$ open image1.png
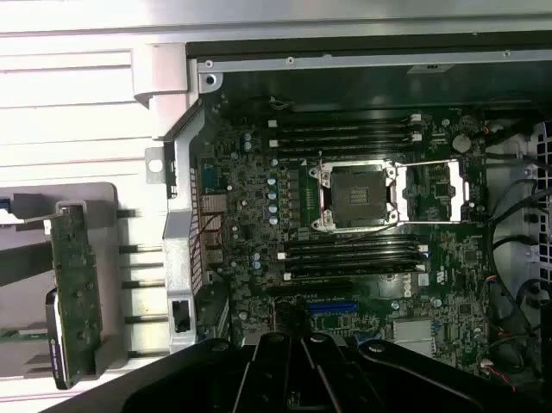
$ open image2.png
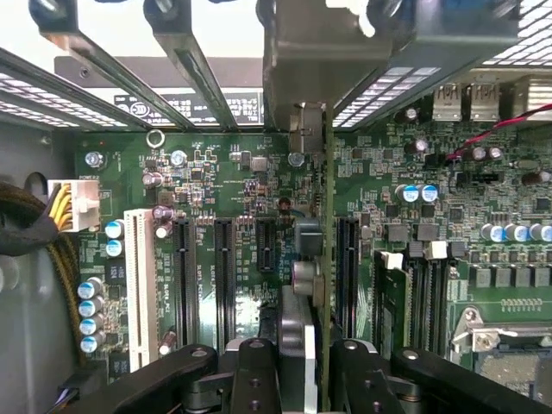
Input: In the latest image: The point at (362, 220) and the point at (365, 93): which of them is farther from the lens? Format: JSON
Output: {"estimate": "point at (362, 220)"}
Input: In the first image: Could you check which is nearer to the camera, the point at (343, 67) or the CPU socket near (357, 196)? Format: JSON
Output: {"estimate": "point at (343, 67)"}
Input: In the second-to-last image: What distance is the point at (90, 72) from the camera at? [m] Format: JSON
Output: {"estimate_m": 0.368}
